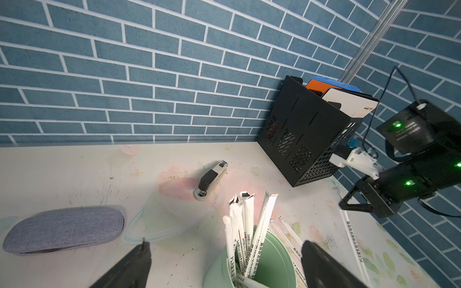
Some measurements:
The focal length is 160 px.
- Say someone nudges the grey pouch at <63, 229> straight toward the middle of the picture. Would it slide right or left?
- right
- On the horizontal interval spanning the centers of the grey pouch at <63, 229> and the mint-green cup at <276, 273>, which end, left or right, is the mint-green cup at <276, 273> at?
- right
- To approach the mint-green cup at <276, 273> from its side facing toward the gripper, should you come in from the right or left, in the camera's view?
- left
